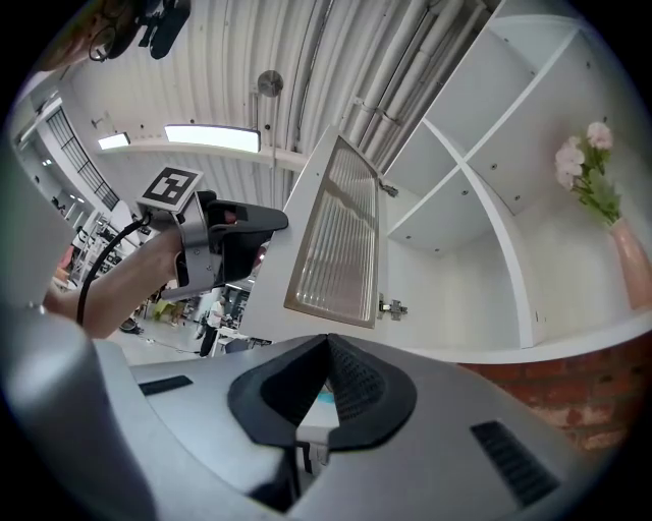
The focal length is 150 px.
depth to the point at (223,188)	2.152 m
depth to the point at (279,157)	1.404 m
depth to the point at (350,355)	0.079 m
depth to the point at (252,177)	1.892 m
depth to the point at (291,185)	1.934 m
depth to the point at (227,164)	1.717 m
